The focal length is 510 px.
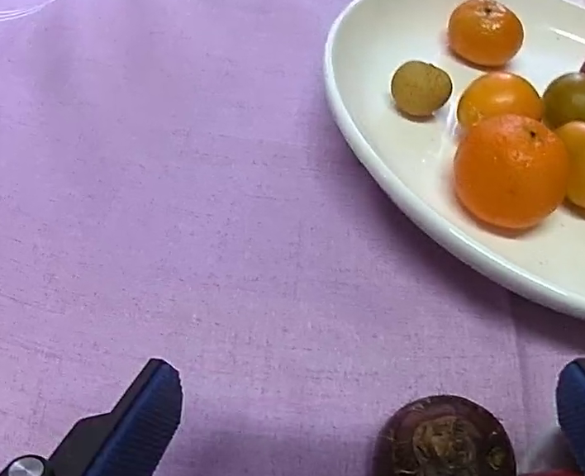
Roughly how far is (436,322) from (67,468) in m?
0.131

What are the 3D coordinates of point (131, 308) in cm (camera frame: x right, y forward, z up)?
(-5.7, 17.1, -2.4)

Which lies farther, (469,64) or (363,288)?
(469,64)

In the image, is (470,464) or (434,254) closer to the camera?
(470,464)

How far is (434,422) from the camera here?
132 mm

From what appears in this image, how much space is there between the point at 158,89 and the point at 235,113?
0.045m

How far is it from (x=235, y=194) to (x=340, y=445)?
10.5 centimetres

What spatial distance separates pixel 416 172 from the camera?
204 mm

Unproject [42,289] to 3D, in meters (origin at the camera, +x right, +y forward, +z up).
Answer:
(-0.094, 0.173, -0.019)

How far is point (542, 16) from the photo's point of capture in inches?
11.10

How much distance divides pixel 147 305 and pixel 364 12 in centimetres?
17.8

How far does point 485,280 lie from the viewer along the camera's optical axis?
0.595 feet

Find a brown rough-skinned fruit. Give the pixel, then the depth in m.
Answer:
(444, 464), 0.124 m

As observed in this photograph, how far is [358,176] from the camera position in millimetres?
212

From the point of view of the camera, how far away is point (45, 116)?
226mm

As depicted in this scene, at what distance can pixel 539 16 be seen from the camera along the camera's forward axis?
282 millimetres

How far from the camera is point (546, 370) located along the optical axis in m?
0.160
